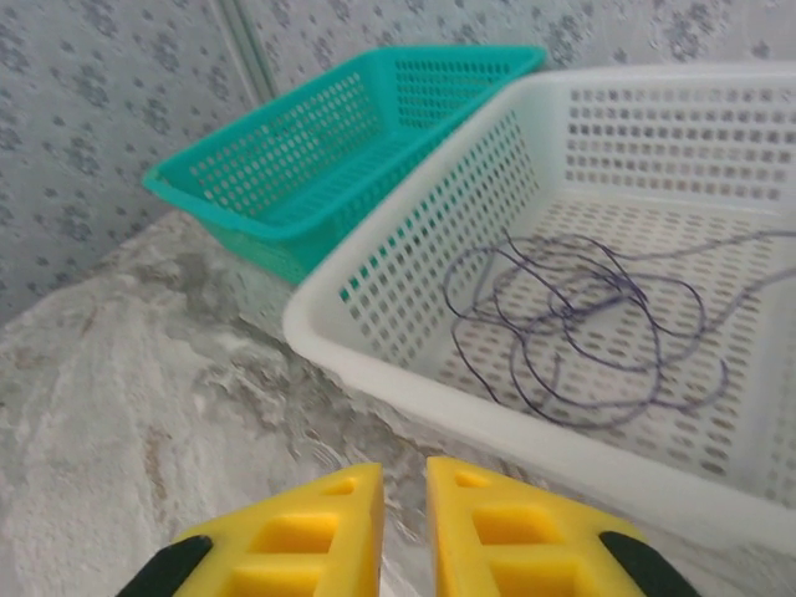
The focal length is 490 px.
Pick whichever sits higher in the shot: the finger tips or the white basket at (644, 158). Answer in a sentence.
In the shot, the white basket at (644, 158) appears higher than the finger tips.
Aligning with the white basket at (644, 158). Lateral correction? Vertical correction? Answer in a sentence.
I'd say 0.206m to the right and 0.006m up.
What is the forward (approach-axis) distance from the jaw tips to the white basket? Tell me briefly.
Looks like 0.347m.
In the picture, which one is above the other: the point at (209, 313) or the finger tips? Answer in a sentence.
In the picture, the point at (209, 313) is above the finger tips.
